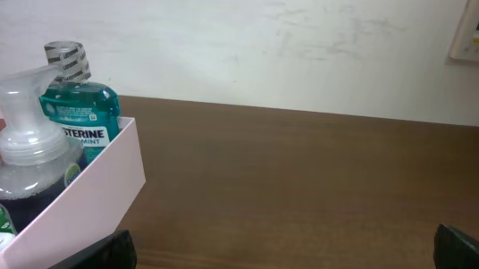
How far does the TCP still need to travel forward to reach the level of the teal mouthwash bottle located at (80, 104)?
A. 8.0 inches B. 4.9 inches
A
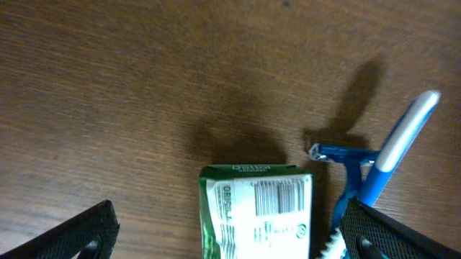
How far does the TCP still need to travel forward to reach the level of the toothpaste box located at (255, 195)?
0.6 inches
